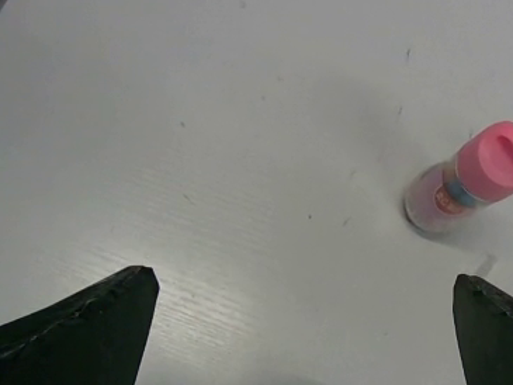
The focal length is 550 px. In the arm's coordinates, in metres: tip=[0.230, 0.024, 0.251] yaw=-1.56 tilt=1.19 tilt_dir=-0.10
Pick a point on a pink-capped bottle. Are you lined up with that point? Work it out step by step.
Pink-capped bottle: at (499, 160)
Going straight down, the gripper lands at: (227, 345)
Gap right in the image ≈ 0.137 m
Gap up in the image ≈ 0.096 m
Image right, in the arm's axes = (cos(yaw), sin(yaw)) = (cos(-1.56), sin(-1.56)) = (0.011, -1.000)
Image up, in the arm's axes = (-sin(yaw), cos(yaw)) = (1.000, 0.011)
Move = gap right × image right + gap up × image up = 0.137 × (0.011, -1.000) + 0.096 × (1.000, 0.011) = (0.098, -0.136) m
Goal = tip + move = (0.230, 0.024) + (0.098, -0.136) = (0.328, -0.112) m
Length of the move = √(0.098² + (-0.136)²) = 0.168 m
Lined up (within 0.02 m)? 0.168 ≥ 0.02, so no
